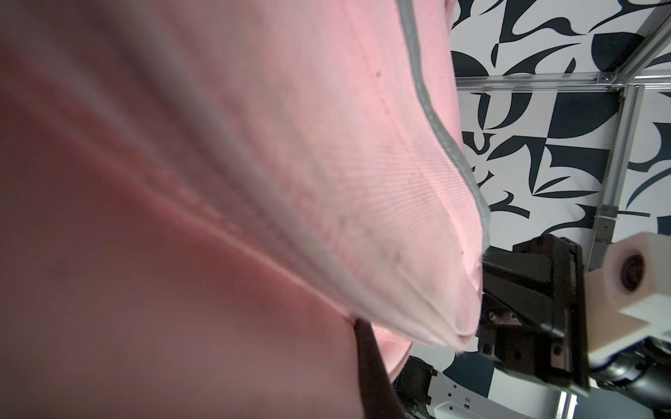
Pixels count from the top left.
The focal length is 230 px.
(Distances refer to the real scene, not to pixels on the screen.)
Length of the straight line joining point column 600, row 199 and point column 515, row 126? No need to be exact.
11 inches
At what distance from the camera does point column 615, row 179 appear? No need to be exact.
23 inches
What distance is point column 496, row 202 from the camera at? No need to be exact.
29 inches
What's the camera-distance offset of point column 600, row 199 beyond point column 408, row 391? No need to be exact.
6 inches
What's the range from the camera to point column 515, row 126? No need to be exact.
29 inches
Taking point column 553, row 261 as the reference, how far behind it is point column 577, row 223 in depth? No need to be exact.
18 inches
